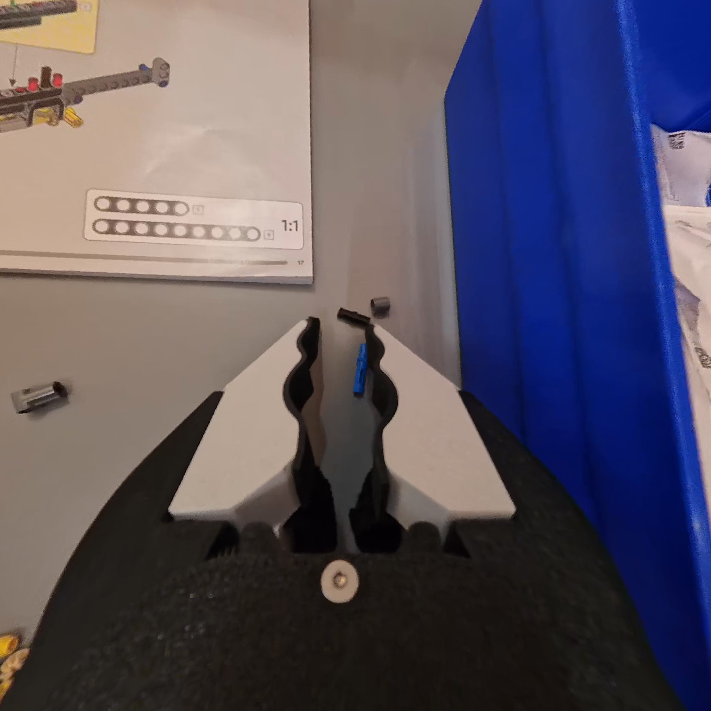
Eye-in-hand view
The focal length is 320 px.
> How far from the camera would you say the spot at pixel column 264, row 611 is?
4.5 cm
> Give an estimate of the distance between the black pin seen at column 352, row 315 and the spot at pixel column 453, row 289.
6.0 cm
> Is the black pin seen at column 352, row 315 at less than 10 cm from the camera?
no
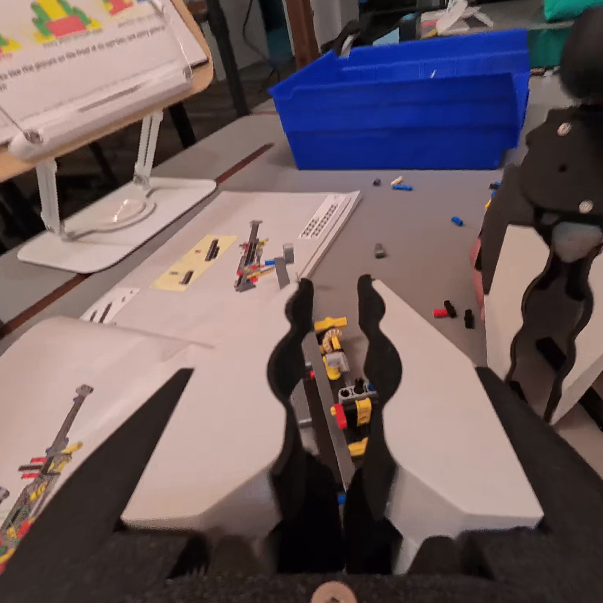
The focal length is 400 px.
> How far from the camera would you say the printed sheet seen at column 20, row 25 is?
39.5 cm
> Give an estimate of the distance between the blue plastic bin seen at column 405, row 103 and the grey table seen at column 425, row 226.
15.5 cm
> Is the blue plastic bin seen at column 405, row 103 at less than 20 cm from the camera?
no
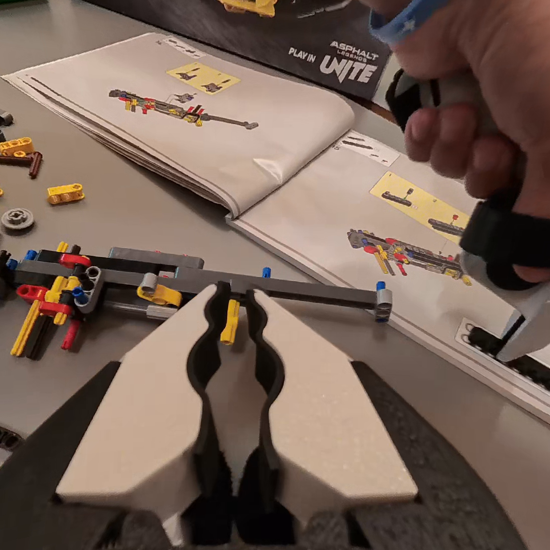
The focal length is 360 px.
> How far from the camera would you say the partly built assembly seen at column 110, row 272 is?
18.8 cm
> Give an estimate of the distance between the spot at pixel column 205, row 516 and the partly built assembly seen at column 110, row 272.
13.1 cm
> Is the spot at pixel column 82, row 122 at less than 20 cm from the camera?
no
